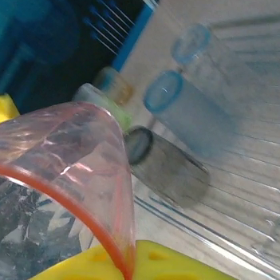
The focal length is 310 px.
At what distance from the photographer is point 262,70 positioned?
1.789 feet

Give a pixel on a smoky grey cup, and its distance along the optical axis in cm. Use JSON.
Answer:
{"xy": [165, 166], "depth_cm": 42.7}

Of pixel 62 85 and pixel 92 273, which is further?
pixel 62 85

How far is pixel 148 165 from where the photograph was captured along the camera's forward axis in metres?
0.412

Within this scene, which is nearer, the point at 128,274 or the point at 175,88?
the point at 128,274

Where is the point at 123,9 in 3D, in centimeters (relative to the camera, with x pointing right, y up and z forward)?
(-5.0, 38.5, 92.3)

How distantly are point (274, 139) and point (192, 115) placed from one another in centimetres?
13.5

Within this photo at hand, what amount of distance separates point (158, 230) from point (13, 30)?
22.92 inches

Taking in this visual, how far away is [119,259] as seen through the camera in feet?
0.245

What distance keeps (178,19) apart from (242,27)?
213 mm

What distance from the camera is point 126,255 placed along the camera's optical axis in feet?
0.251

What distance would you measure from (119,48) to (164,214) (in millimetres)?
578

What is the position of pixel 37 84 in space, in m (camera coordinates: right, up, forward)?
(-0.270, 0.147, 0.813)

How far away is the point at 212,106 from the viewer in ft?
1.538

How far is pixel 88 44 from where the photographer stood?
2.879ft

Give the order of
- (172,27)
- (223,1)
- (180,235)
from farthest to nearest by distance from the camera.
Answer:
(172,27)
(223,1)
(180,235)

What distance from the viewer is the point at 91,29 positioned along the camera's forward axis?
0.874 meters

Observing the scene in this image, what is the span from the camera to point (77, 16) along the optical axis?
843 mm
